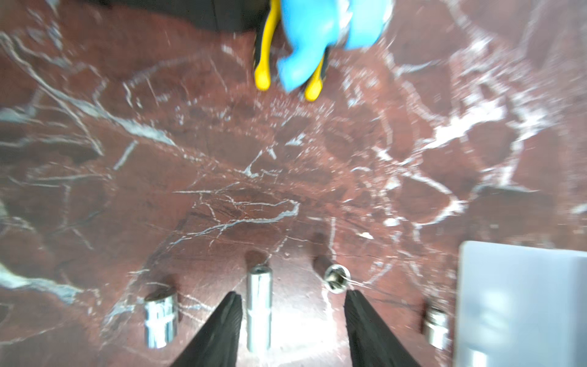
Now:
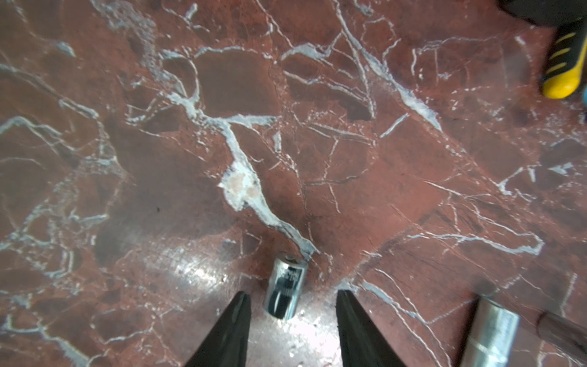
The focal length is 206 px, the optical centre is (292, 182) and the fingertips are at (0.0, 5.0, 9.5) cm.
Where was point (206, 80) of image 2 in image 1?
out of view
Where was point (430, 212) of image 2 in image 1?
[186, 216]
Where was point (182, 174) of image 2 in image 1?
out of view
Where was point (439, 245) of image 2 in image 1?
[204, 240]
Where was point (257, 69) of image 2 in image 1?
out of view
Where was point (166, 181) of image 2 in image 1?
out of view
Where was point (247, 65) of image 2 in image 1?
out of view
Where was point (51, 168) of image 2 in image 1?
out of view
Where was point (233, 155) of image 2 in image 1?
out of view
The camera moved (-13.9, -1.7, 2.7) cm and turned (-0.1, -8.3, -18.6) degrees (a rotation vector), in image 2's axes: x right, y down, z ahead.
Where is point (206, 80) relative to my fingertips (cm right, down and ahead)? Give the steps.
Same point in image 1: out of view, so can't triangulate
Depth ≈ 11.2 cm
Right of the camera ≈ -4.7 cm
Down from the camera ≈ -5.2 cm
Offset = (right, down, depth) - fingertips = (-4.7, -5.2, 11.2) - (0.0, 5.0, 9.5) = (-4.7, -10.2, 1.7) cm
Between the fingers? no
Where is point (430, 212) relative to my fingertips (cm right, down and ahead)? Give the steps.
Same point in image 1: (186, 216)
Lens distortion: small
Corrected for the turn = (186, 216) rotated by (0.1, 8.3, 18.6) degrees = (216, 185)
Parallax in x = 216 - 430 = -214 px
Pixels from centre = 216 - 292 = -76 px
Depth = (focal length * move right - pixels from centre * move ahead) / parallax = (206 * (-13.9) - (-76) * 2.7) / (-214) = (-2863.4 - (-205.2)) / (-214) = -2658.2 / (-214) = 12.4 cm
Right of the camera = (x - centre x) * depth / focal length = (430 - 292) * 12.4 / 206 = 8.3 cm
Down from the camera = (y - centre y) * depth / focal length = (212 - 182) * 12.4 / 206 = 1.8 cm
Offset = (right, down, depth) - fingertips = (8.3, 1.8, 12.4) - (0.0, 5.0, 9.5) = (8.3, -3.2, 2.9) cm
Between the fingers? no
